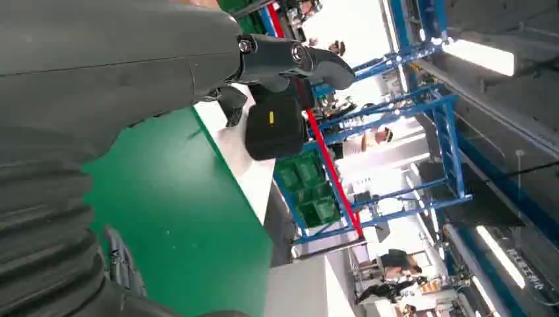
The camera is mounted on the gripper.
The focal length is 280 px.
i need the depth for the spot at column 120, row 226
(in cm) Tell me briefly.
About 42.3 centimeters from the camera.

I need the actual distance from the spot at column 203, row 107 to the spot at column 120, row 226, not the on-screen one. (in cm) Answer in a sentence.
It comes to 43.0 centimeters.

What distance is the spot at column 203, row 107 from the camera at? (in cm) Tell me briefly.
77.5 centimeters.

